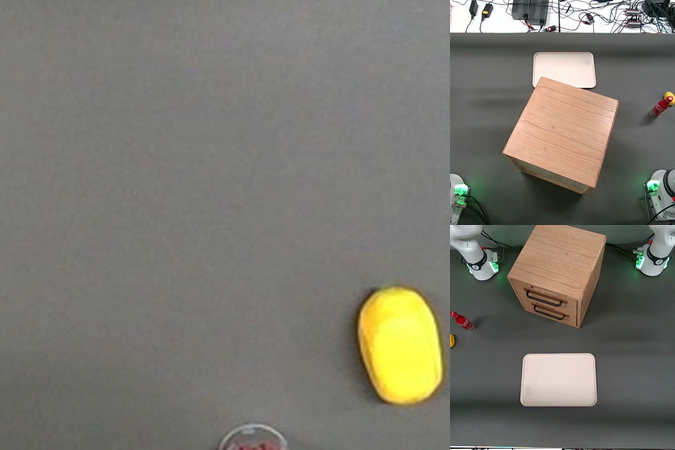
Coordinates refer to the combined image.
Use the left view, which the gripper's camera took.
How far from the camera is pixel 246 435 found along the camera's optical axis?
0.641m

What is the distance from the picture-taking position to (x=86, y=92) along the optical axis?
0.612 meters

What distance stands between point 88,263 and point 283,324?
14.6 centimetres

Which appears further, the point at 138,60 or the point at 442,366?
the point at 442,366

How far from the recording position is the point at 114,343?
0.638m

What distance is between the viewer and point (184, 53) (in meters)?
0.611

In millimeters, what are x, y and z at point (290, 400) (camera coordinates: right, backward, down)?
(46, -649, 125)

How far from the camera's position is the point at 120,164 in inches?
24.42

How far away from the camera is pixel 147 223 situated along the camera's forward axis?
627 mm

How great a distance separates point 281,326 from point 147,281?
0.329 feet

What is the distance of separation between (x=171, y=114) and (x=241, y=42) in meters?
0.070

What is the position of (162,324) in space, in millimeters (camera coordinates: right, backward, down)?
(-46, -637, 71)

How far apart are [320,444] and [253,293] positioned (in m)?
0.121

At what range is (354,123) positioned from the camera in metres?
0.623

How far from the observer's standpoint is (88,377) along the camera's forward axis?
0.641m

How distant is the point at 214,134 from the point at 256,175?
0.041m

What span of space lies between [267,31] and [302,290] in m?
0.184

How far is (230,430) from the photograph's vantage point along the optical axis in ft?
2.135

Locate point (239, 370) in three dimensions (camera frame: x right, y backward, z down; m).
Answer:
(0.009, -0.645, 0.104)
